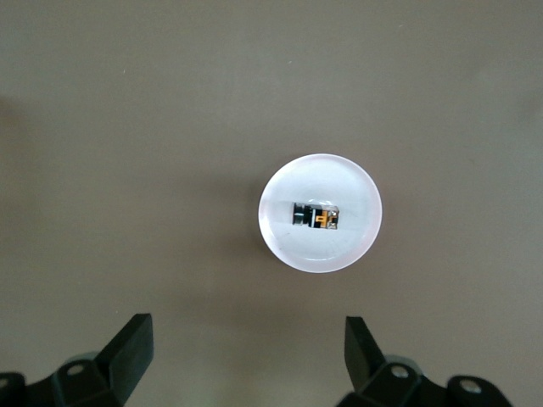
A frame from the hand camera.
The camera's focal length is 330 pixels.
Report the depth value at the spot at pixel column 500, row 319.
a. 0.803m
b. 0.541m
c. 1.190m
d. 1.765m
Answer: b
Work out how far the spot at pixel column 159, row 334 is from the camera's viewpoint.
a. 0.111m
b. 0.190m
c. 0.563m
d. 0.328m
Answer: c
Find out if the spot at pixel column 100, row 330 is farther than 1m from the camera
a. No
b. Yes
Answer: a
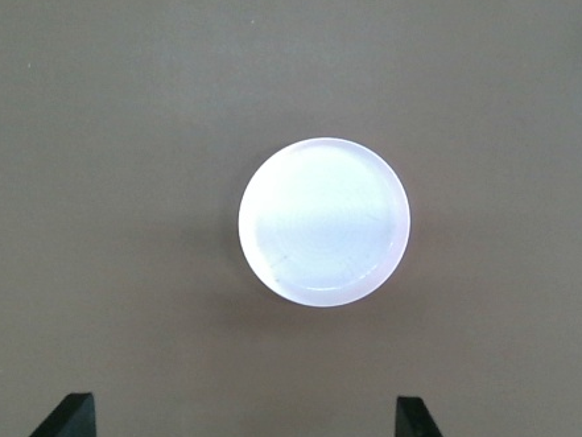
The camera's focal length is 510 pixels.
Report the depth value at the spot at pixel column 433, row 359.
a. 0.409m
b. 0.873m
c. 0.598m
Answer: c
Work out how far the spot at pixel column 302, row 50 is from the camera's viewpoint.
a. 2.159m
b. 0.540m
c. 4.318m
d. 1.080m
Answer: b
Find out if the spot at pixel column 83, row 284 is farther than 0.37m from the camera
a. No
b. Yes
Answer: b
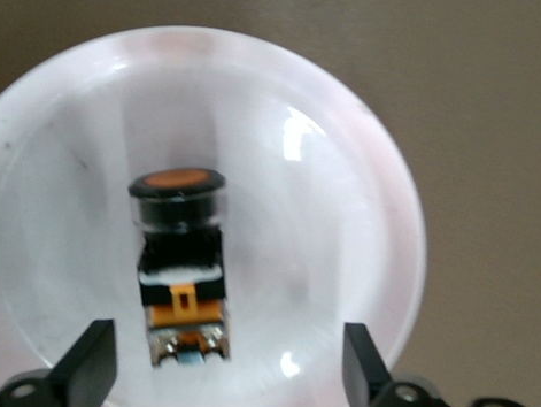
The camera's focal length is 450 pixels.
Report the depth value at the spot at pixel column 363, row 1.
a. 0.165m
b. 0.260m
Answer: a
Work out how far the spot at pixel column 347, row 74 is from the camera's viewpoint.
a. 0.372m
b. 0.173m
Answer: b
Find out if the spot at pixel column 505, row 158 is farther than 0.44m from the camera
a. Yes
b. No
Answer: b
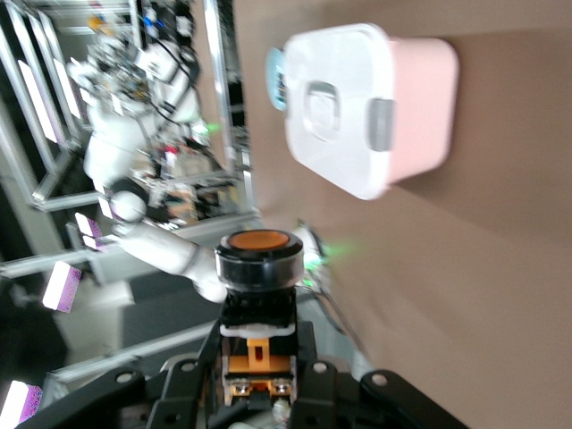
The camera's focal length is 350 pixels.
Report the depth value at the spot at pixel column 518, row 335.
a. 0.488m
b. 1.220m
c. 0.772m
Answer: a
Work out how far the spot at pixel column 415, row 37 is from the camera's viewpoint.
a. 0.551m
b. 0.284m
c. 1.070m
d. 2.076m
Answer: a
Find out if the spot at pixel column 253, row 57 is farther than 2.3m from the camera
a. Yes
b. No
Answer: b
